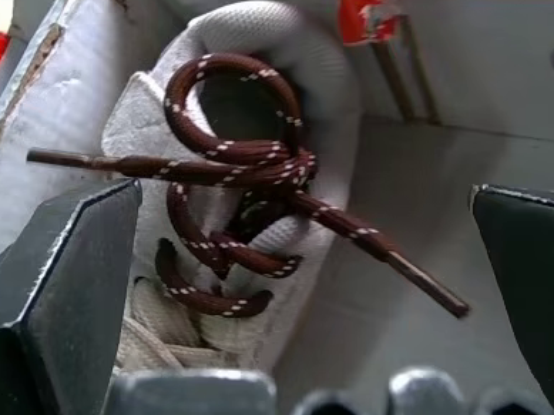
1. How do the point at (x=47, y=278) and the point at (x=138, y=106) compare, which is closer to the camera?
The point at (x=47, y=278)
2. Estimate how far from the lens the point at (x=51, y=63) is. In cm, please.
Approximately 14.8 cm
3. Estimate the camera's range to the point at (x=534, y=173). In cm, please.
Approximately 13.7 cm
